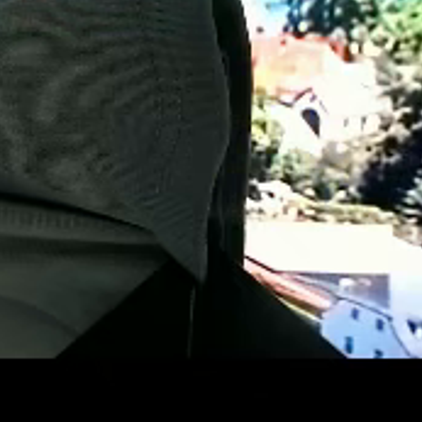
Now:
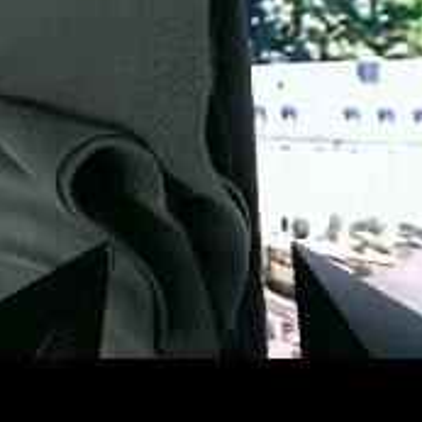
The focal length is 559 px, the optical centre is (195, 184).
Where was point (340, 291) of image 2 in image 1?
on the gripper
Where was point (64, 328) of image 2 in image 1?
on the gripper
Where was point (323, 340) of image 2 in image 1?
on the gripper
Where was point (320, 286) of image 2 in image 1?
on the gripper
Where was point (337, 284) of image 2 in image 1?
on the gripper
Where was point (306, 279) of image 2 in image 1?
on the gripper
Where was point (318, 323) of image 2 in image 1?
on the gripper
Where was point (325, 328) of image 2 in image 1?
on the gripper
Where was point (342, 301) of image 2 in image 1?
on the gripper
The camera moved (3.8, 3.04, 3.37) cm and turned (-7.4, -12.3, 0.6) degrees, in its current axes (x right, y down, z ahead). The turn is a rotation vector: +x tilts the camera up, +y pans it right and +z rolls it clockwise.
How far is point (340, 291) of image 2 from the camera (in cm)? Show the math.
Same point in image 1: it moves with the camera, so can't triangulate
Estimated depth ~ 15.5 cm
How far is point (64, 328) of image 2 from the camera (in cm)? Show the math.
Same point in image 1: it moves with the camera, so can't triangulate
Estimated depth ~ 14.9 cm
